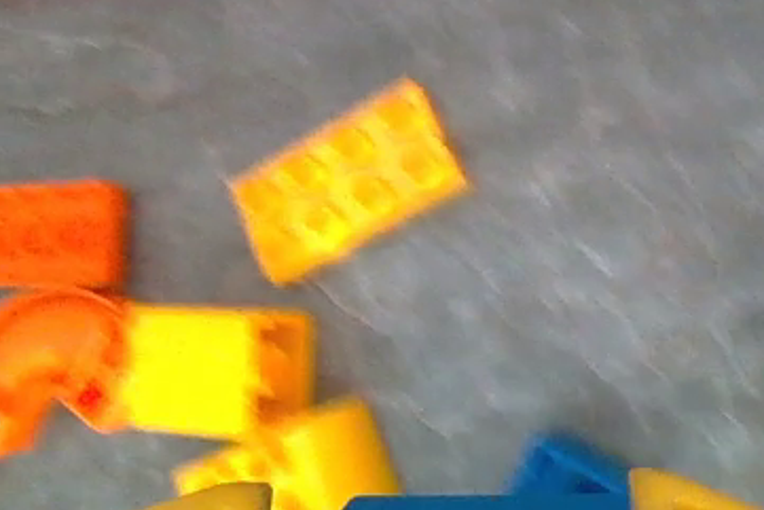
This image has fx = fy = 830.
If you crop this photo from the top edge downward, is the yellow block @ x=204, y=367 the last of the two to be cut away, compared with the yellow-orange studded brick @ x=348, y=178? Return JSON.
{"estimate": "yes"}

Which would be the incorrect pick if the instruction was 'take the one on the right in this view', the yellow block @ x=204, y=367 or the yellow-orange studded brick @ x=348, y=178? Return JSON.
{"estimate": "the yellow block"}

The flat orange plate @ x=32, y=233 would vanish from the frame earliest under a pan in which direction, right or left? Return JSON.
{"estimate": "right"}

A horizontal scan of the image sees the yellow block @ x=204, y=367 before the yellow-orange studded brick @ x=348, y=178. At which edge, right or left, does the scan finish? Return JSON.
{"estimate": "right"}

